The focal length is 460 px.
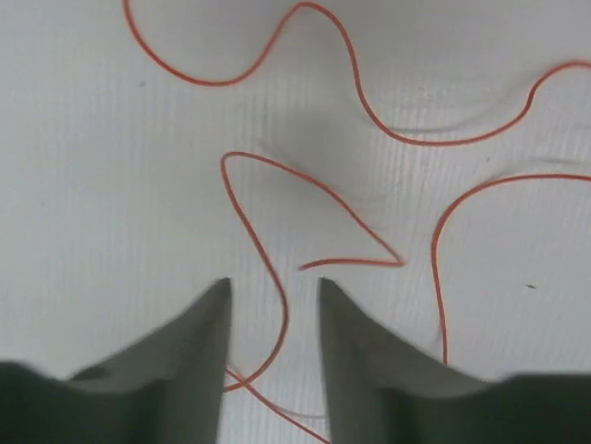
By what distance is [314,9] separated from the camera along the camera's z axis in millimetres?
217

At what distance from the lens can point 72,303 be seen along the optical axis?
0.262m

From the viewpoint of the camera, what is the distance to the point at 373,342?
3.63 inches

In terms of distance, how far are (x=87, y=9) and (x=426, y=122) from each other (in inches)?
6.90

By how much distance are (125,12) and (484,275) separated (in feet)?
0.736

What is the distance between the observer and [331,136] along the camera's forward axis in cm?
23.0

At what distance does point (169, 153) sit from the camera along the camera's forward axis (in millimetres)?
237

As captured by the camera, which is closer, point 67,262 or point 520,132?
point 520,132

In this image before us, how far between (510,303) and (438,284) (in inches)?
1.56

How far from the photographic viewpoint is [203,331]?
98 millimetres

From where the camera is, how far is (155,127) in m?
0.234

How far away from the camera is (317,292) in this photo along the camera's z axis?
250 millimetres

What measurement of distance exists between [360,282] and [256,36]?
0.442 feet

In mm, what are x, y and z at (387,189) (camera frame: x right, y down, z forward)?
(47, -16, 234)

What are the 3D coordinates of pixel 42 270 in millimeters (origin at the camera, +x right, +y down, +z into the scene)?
(-146, 28, 259)

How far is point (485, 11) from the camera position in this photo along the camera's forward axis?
0.702ft

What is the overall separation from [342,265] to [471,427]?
0.204 meters

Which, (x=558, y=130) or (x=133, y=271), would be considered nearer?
(x=558, y=130)

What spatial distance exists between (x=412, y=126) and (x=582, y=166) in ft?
0.276

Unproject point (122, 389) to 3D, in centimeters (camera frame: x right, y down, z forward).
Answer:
(-2.3, 2.2, 5.9)
